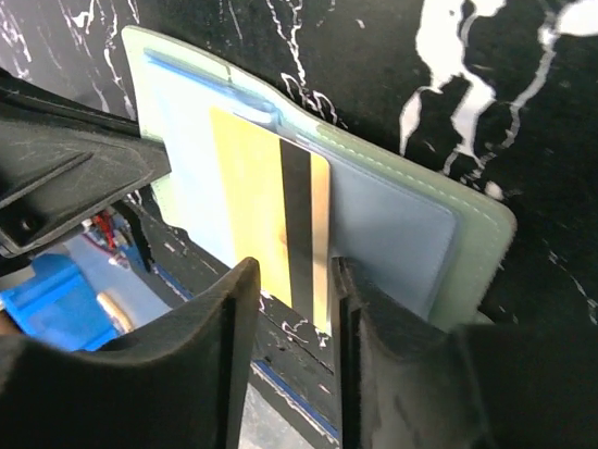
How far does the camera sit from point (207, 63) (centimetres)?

14.7 cm.

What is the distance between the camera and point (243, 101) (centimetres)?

13.8 cm.

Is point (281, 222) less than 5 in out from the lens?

No.

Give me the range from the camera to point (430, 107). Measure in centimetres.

9.9 cm.

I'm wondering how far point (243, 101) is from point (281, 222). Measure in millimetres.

45 mm.

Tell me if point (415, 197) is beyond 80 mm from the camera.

Yes.

